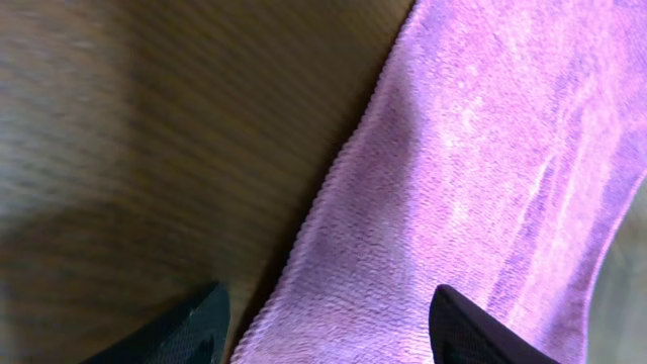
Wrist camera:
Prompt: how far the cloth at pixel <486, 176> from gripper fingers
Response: approximately 113 mm

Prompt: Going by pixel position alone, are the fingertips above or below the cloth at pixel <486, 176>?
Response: below

